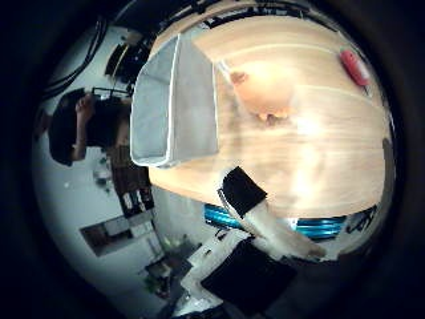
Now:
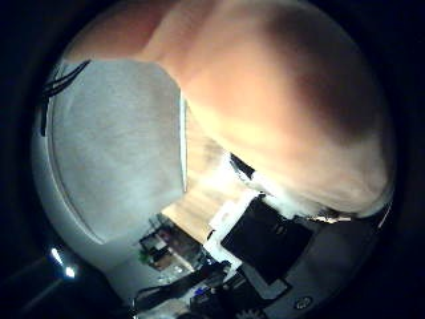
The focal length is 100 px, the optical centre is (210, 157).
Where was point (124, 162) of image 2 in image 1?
[199, 115]
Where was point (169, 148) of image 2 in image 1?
[212, 119]
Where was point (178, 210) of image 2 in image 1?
[209, 177]
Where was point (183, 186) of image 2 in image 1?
[217, 145]
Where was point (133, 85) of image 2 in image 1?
[202, 90]
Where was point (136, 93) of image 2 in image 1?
[203, 93]
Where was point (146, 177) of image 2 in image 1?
[205, 127]
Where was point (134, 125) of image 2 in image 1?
[203, 103]
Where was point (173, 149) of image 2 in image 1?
[214, 121]
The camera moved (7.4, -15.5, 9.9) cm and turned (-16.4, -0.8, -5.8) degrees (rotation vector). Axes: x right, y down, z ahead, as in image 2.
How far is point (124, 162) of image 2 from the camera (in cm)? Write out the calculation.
Match in image 1: (199, 115)
Lens distortion: too large to triangulate
Depth by eye ~ 7.7 cm
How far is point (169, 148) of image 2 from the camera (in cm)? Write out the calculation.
Match in image 1: (212, 119)
Lens distortion: small
With the camera's turn undone = (212, 119) rotated by (16.4, 0.8, 5.8) degrees = (220, 82)
Parallax in y = 82 - 148 = -66 px
Pixels from centre = 82 - 157 = -75 px
Depth = (focal length * move down - pixels from centre * move ahead) / parallax = (100 * (-15.5) - (-75) * 9.9) / (-66) = (-1550 - (-742.5)) / (-66) = -807.5 / (-66) = 12.2 cm
